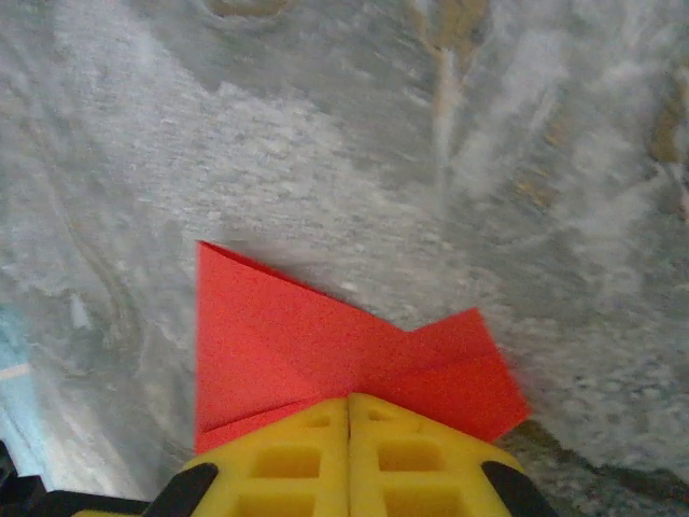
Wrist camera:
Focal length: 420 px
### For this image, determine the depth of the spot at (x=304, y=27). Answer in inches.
3 inches.

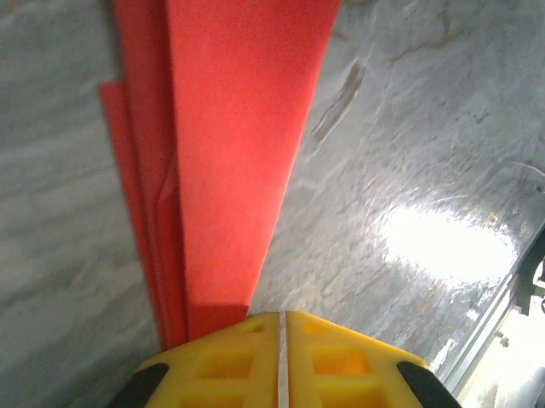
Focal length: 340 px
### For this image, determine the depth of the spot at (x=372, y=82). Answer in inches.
4 inches.

